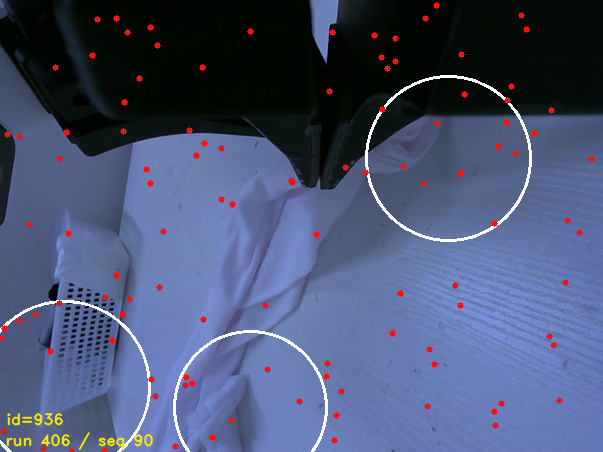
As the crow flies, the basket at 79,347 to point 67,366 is 34 mm.
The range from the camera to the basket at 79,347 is 620 mm.
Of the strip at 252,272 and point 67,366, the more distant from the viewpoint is point 67,366.
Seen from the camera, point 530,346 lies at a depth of 135 mm.
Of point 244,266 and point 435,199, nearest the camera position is point 435,199.
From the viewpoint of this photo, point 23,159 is 707 mm away.
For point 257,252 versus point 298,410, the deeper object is point 257,252.
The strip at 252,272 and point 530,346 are 191 mm apart.
